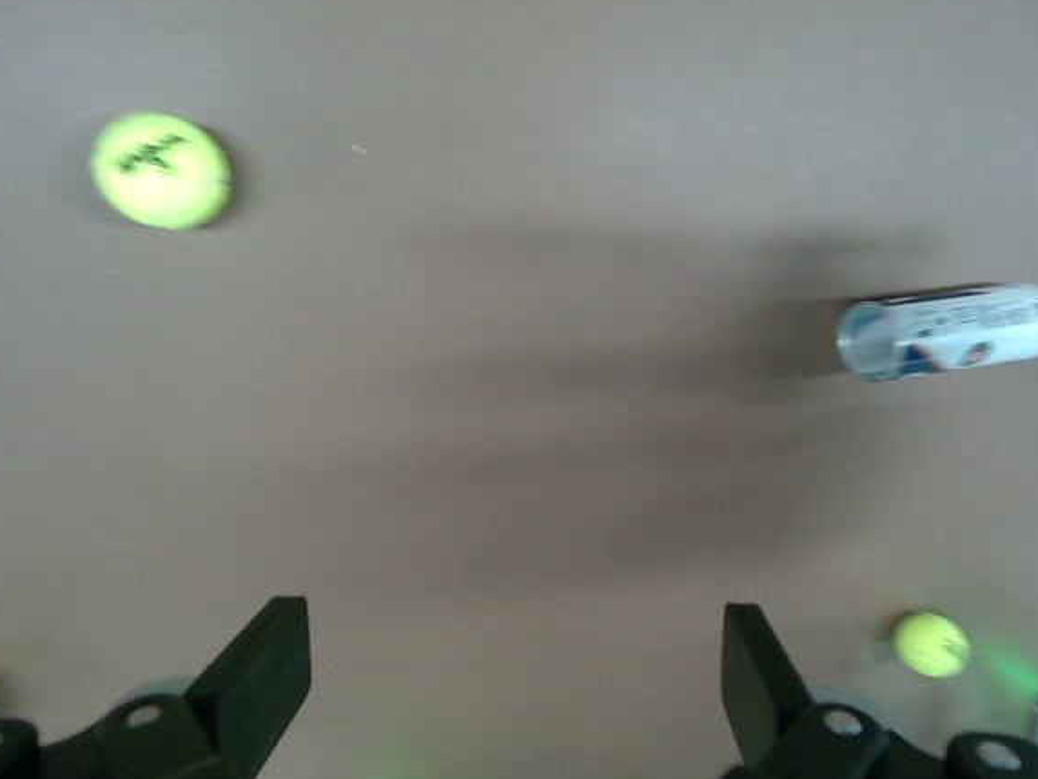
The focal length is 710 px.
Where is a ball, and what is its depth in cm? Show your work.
Position in the image: (162, 167)
Edges: (161, 113), (161, 227)
Apparent span = 227 - 113 = 114 px
Real span ≈ 6.7 cm
Distance from the camera = focal length * real span / apparent span = 710 * 6.7 / 114 = 41.7 cm
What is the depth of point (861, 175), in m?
0.63
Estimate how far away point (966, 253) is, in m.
0.69
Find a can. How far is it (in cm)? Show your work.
Position in the image: (955, 331)
Edges: (950, 289), (959, 369)
Apparent span = sqrt((959 - 950)^2 + (369 - 289)^2) = 81 px
Real span ≈ 7.0 cm
Distance from the camera = focal length * real span / apparent span = 710 * 7.0 / 81 = 61.4 cm
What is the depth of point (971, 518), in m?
0.81
